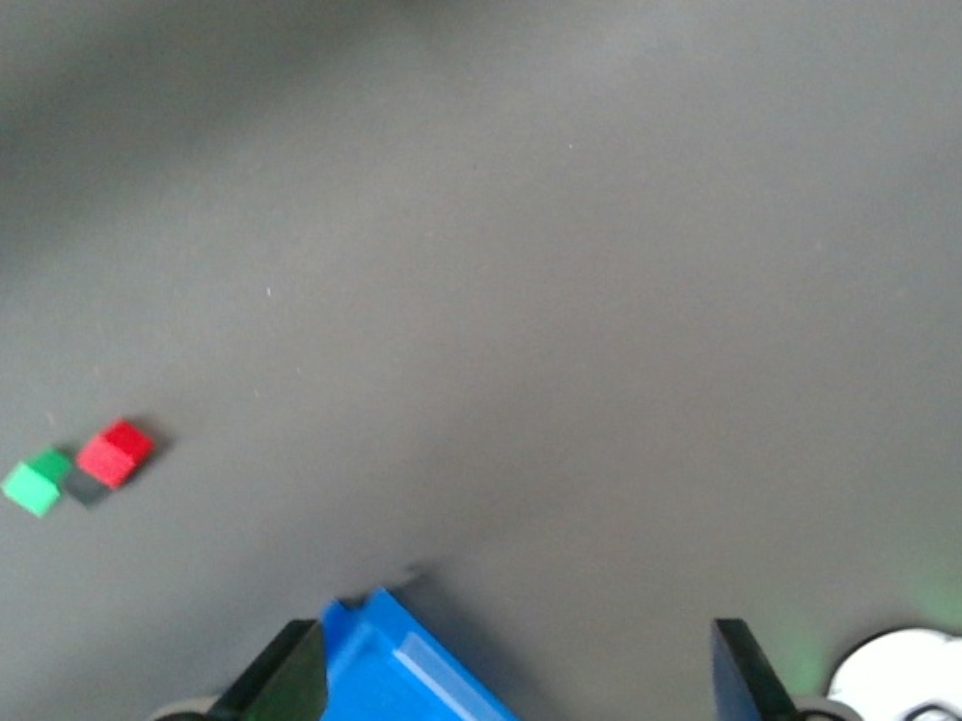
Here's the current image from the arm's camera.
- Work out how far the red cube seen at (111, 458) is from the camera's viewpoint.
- about 55.8 centimeters
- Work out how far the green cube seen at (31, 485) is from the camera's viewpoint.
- about 57.0 centimeters
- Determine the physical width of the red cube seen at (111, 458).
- about 5.1 centimeters
